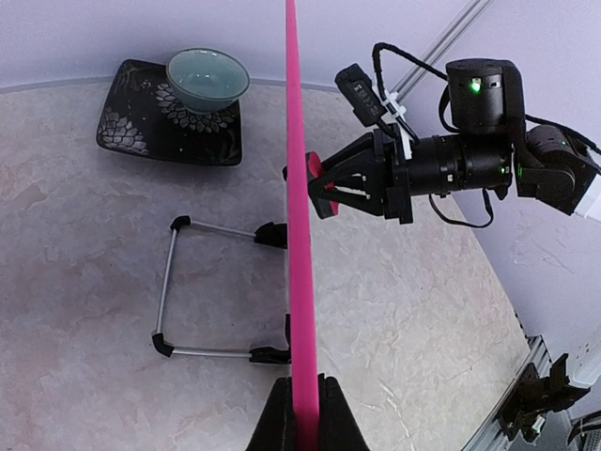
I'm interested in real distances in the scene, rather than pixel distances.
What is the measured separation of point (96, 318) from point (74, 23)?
0.39 meters

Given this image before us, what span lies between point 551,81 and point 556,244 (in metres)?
0.36

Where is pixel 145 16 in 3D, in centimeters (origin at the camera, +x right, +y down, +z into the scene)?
(-22.7, -30.4, 37.8)

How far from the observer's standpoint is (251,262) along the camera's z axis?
15.18 inches

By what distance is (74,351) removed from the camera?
24.3cm

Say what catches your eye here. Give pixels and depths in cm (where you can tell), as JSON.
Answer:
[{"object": "wire stand", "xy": [169, 278]}, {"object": "bowl", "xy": [208, 77], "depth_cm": 45.0}, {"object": "dark tray", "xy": [132, 127], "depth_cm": 38.3}]

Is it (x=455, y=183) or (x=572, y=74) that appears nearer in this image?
(x=455, y=183)

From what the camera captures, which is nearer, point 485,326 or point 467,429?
point 467,429

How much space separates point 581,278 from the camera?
1.794ft

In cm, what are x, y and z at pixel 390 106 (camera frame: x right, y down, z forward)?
(7.4, -10.0, 26.0)

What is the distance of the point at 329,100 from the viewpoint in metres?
0.66

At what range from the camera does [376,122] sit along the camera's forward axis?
0.28m

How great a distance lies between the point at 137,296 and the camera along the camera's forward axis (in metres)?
0.30

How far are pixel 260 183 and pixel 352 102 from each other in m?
0.21

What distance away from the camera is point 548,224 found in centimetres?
59.8

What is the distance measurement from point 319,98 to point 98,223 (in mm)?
493

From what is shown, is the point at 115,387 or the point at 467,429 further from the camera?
the point at 467,429

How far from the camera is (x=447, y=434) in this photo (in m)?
0.38
